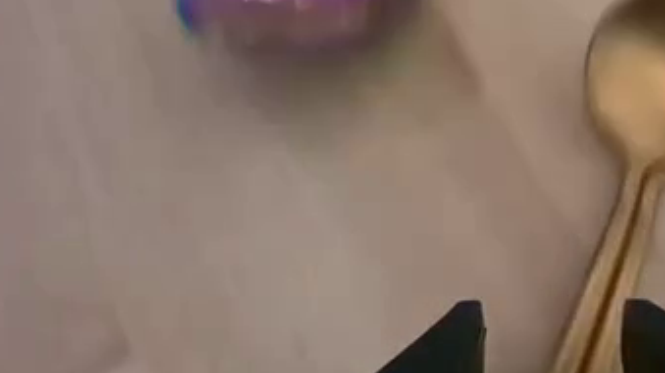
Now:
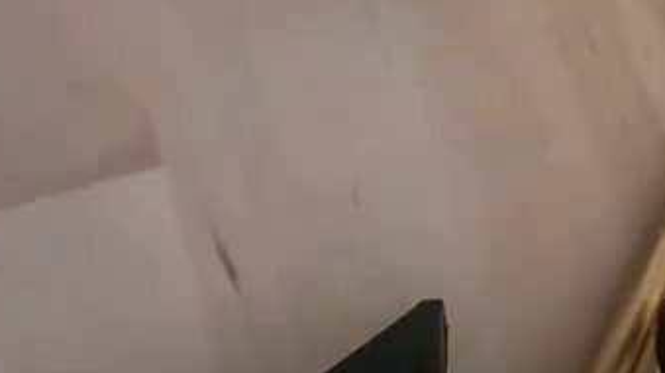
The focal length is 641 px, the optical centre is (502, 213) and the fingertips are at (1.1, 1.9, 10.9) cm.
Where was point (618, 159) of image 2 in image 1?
[530, 259]
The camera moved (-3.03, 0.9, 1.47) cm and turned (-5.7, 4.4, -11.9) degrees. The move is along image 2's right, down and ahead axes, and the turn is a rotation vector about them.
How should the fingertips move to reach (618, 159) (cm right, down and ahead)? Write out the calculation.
Match in image 1: (530, 259)
Lens distortion: small
With the camera's turn undone = (530, 259) rotated by (5.7, -4.4, 11.9) degrees = (478, 195)
Parallax in x = 478 - 618 = -140 px
Pixels from centre = 478 - 502 = -24 px
Depth = (focal length · move right - pixels from centre · move ahead) / parallax = (641 · (-3.03) - (-24) · 1.47) / (-140) = (-1942.23 - (-35.28)) / (-140) = -1906.95 / (-140) = 13.6 cm
Right of the camera = (x - centre x) · depth / focal length = (618 - 502) · 13.6 / 641 = 2.5 cm
Down from the camera = (y - centre y) · depth / focal length = (159 - 213) · 13.6 / 641 = -1.1 cm
From the fingertips = (right, down, depth) - fingertips = (2.5, -1.1, 13.6) - (1.1, 1.9, 10.9) = (1.4, -3.0, 2.7) cm
Between the fingers? no
